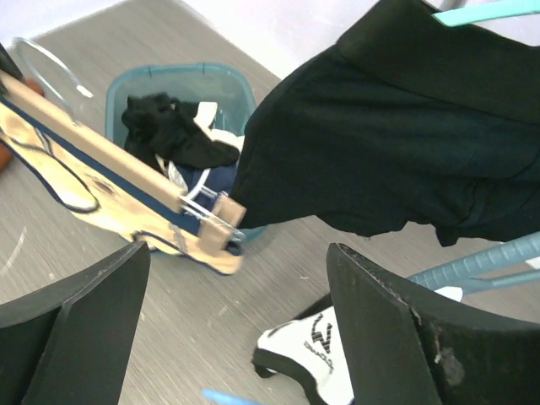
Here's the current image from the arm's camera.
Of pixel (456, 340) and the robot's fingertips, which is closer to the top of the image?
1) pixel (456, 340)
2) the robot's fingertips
2
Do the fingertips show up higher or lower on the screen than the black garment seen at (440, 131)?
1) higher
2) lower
2
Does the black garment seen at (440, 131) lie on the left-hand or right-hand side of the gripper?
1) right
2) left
1
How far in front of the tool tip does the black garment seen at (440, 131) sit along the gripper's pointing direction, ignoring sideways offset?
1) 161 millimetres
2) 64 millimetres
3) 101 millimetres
3
